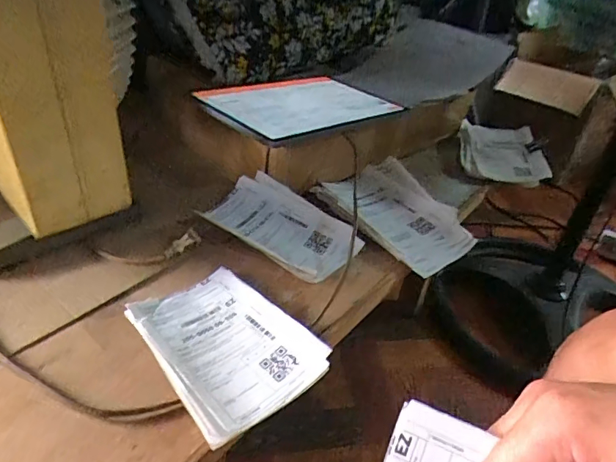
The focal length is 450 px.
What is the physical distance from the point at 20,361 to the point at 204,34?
457 mm

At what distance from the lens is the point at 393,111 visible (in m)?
0.602

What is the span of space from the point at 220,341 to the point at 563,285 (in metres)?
0.855

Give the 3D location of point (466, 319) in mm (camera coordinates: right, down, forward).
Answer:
(336, 188, 961)

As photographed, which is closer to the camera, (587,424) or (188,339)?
(587,424)

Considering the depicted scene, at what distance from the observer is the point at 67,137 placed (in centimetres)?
37.8

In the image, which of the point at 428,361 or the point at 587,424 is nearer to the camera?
the point at 587,424

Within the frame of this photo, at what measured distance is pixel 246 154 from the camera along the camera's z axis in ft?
1.794

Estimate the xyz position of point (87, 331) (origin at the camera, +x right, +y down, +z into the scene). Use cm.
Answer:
(-18.5, 8.5, 37.9)

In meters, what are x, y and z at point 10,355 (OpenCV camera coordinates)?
(-0.229, 0.096, 0.348)

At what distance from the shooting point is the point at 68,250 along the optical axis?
44.4 cm

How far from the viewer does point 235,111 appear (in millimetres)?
491

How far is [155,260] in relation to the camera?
1.466 ft

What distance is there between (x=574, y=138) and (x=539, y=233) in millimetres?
402

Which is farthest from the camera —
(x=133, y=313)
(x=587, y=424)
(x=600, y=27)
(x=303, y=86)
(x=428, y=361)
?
(x=600, y=27)

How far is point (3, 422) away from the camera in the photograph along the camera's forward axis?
31.0 centimetres

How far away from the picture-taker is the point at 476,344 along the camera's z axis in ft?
3.034

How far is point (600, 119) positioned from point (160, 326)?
1597 mm

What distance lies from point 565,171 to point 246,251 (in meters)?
1.363

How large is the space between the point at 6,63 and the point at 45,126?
53 mm

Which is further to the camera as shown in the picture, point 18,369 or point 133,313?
point 133,313

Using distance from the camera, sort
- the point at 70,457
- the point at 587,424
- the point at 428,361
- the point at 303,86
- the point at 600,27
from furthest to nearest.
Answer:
the point at 600,27 → the point at 428,361 → the point at 303,86 → the point at 70,457 → the point at 587,424

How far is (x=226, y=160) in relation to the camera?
581 mm
